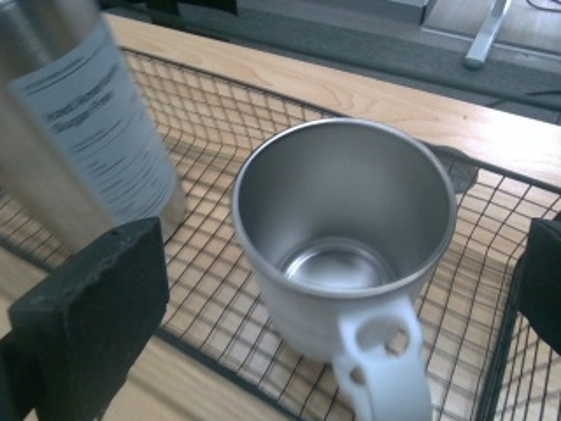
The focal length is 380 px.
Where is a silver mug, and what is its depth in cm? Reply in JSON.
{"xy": [344, 234], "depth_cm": 21.9}
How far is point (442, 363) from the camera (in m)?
0.206
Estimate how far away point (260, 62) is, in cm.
38.6
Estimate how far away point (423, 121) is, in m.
0.321
